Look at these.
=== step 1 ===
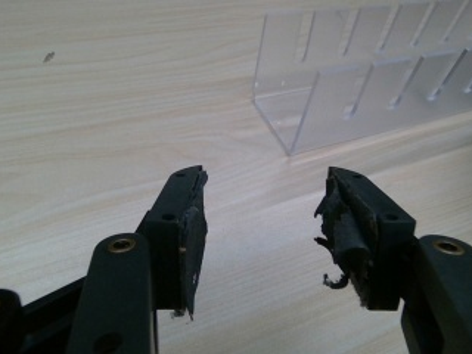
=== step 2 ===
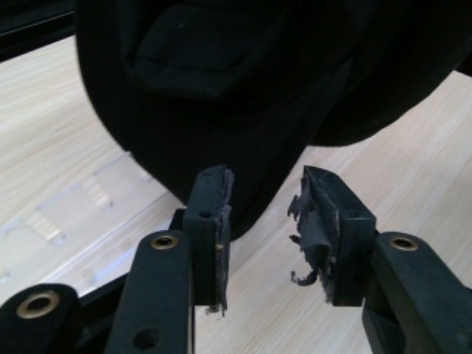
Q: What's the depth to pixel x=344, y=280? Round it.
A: 3 in.
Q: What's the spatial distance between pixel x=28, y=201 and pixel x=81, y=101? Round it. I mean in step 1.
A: 4 in.
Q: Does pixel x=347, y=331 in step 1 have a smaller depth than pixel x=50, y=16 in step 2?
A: Yes.
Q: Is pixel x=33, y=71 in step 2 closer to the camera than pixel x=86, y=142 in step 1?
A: No.
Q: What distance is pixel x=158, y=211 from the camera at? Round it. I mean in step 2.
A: 11 in.
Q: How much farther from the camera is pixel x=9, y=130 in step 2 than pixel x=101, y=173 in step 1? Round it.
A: 5 in.
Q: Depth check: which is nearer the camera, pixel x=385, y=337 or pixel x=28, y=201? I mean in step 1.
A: Pixel x=385, y=337.
